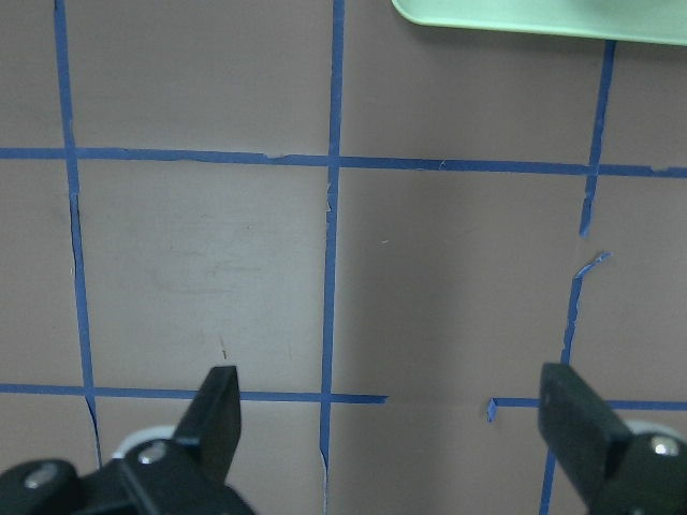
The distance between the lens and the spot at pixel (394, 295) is 484 mm.
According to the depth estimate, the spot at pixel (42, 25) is 429 mm from the camera.
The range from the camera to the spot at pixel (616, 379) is 507 mm.
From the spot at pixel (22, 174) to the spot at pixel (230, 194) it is 190 mm.
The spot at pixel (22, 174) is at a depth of 456 mm.
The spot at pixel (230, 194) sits 459 mm from the camera.
